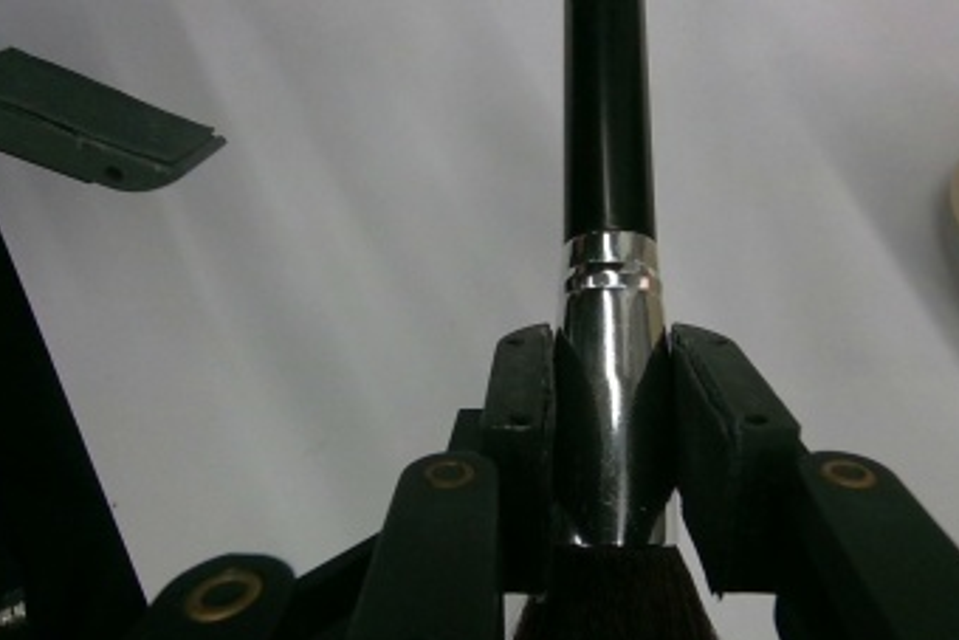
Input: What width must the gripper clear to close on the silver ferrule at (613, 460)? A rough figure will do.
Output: approx. 15 millimetres
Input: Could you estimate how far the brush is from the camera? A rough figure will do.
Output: approx. 69 millimetres
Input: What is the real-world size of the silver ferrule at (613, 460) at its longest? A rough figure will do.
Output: approx. 41 millimetres
